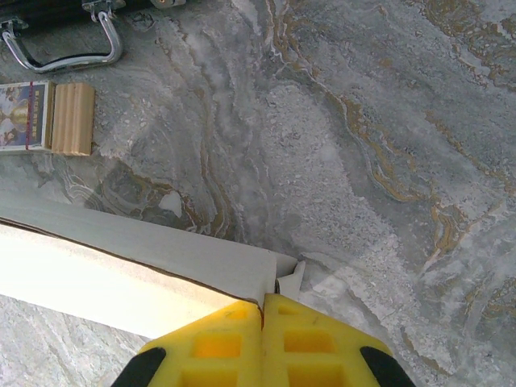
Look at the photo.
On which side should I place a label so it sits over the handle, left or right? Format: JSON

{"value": "left"}

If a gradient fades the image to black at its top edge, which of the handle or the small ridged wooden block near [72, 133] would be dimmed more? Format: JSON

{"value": "the handle"}

